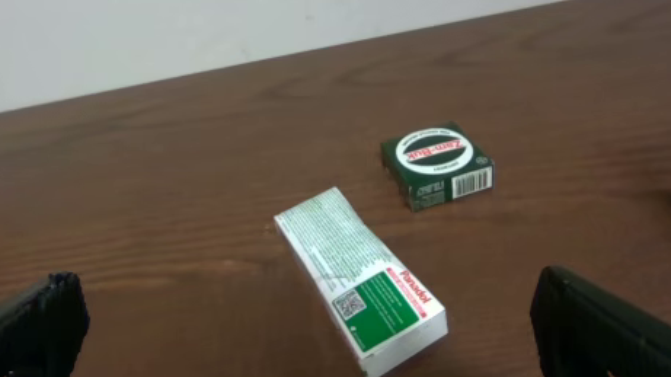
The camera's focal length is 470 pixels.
The distance from the camera to the green Zam-Buk box is 33.5 cm.
To grasp the green Zam-Buk box, the gripper must open about 6.4 cm.
